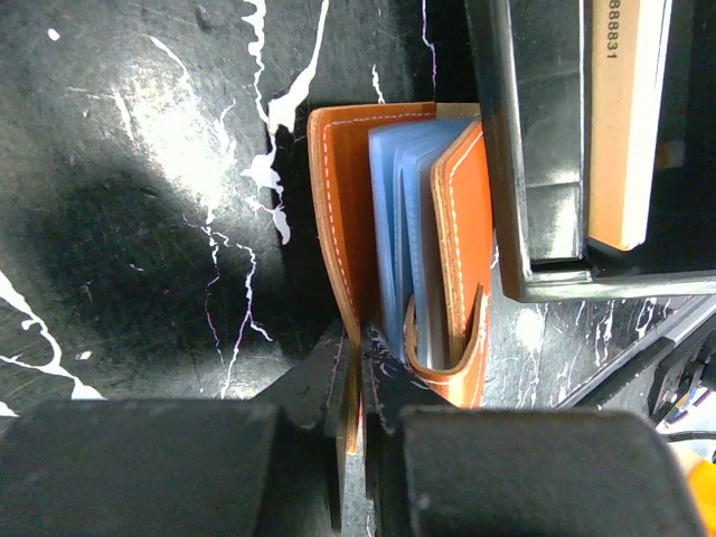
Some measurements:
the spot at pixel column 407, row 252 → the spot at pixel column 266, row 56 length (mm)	60
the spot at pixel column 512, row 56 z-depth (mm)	111
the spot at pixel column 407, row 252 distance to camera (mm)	113
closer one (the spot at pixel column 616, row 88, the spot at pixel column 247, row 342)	spot at pixel column 616, row 88
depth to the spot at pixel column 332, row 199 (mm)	108
